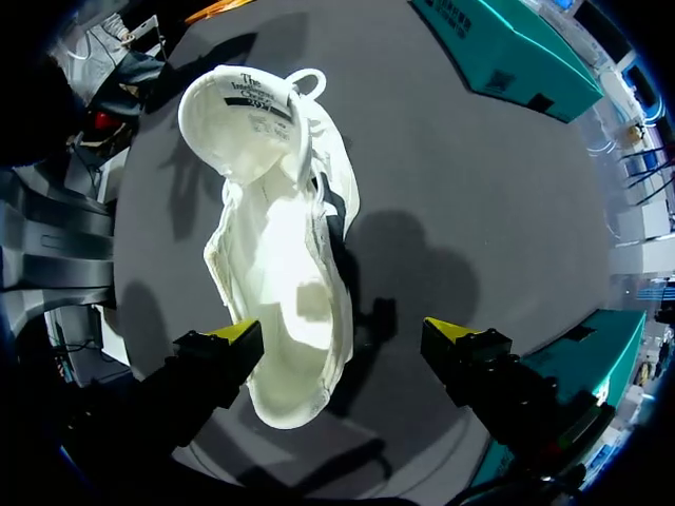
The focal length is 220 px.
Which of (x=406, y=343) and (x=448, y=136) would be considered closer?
(x=406, y=343)

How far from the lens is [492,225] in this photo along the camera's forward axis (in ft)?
0.728

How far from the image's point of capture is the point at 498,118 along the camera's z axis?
9.32 inches

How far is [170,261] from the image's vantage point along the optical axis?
0.748ft

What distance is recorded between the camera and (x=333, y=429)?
0.202 metres

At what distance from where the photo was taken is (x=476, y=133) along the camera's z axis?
23.5 centimetres

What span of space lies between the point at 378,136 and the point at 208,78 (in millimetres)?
210

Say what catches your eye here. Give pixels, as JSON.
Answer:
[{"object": "shoe", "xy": [280, 275]}]

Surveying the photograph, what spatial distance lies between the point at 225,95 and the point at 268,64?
296 millimetres

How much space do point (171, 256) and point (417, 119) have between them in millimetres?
358

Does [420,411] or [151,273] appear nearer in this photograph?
[420,411]

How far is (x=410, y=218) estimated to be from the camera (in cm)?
22.6

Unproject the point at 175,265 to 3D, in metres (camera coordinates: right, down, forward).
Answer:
(-0.212, 0.029, 0.227)

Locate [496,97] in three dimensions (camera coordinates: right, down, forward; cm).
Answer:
(24.9, -23.4, 23.9)

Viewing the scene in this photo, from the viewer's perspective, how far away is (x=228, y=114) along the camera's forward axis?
8.1 centimetres

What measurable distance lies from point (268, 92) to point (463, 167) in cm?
23.9

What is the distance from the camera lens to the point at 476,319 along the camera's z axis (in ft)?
0.693

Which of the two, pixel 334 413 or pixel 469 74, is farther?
pixel 469 74
